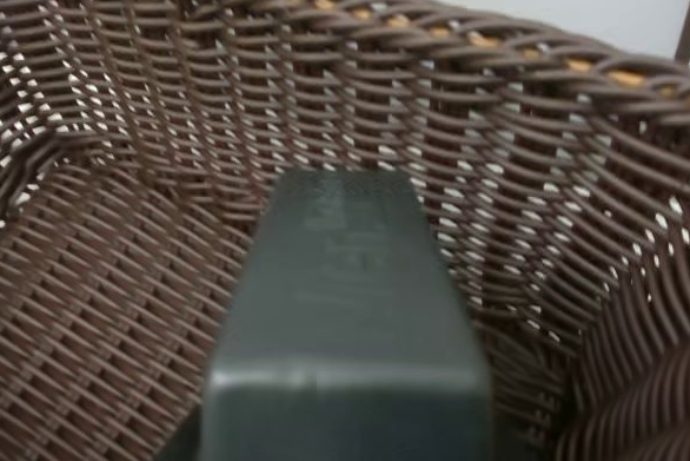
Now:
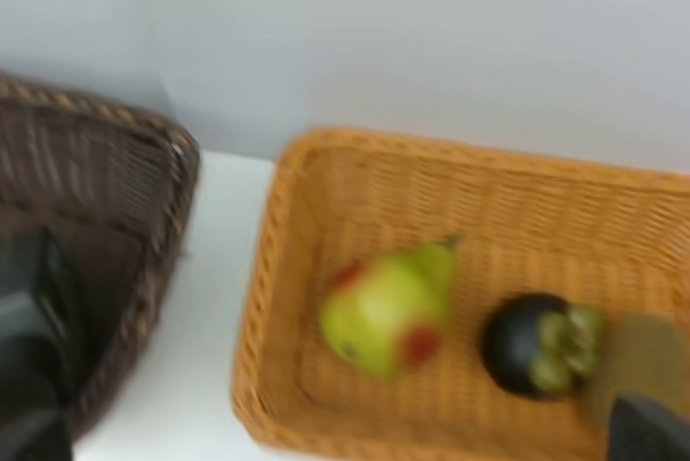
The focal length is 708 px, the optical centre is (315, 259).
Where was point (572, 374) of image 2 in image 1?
out of view
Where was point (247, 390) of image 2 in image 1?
out of view
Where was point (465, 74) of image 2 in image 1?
out of view
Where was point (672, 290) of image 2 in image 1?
out of view
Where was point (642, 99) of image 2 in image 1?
out of view
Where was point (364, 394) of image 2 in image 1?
out of view
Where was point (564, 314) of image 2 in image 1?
out of view
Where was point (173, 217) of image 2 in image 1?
out of view
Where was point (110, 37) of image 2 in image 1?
out of view
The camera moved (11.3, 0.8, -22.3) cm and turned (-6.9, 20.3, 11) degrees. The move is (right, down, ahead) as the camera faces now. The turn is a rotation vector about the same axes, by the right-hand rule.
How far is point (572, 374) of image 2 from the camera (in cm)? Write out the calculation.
In image 1: out of view, so can't triangulate
Depth ≈ 39.5 cm
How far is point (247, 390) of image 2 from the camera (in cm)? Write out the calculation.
In image 1: out of view, so can't triangulate
Depth ≈ 37.4 cm
